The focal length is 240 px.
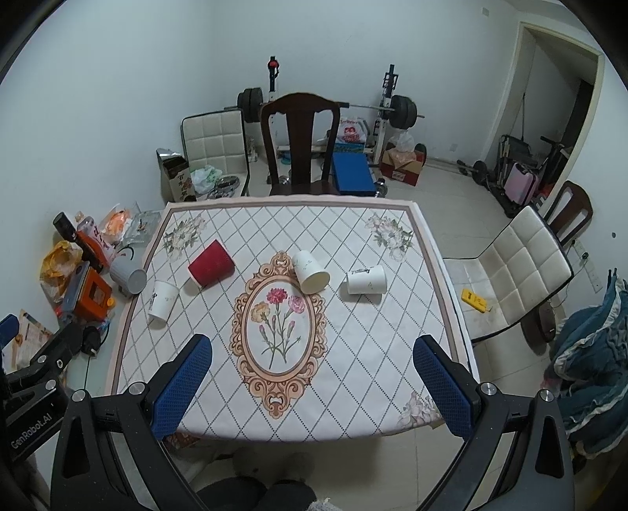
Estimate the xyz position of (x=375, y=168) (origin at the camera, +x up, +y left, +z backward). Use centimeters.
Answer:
(98.5, -63.8, -221.4)

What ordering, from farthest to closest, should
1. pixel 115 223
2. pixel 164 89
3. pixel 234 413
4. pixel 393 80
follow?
1. pixel 393 80
2. pixel 164 89
3. pixel 115 223
4. pixel 234 413

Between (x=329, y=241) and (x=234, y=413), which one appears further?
(x=329, y=241)

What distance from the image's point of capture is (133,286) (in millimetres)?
529

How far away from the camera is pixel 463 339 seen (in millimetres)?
509

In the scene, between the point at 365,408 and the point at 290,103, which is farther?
the point at 290,103

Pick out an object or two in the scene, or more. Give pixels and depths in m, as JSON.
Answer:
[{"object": "white padded chair", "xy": [514, 271], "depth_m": 0.807}, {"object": "white cup", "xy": [163, 300], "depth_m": 0.496}, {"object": "barbell rack", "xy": [387, 88], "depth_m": 1.574}, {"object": "dark wooden chair", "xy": [300, 146], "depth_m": 1.218}, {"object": "red ribbed cup", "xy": [211, 263], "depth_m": 0.548}]

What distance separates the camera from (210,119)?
1.165 meters

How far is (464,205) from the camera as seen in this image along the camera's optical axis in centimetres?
203.0

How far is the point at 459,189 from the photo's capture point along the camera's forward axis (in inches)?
86.65

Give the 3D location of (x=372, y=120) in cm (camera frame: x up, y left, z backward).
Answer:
(148.7, -61.8, -207.5)

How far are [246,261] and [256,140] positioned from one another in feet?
6.672

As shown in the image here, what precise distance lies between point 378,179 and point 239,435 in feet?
7.030

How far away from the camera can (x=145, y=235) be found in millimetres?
680

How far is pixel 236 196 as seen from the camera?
127.7 cm

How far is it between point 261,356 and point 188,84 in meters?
1.674

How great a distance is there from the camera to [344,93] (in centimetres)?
183.9

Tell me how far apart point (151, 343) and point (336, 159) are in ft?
5.894
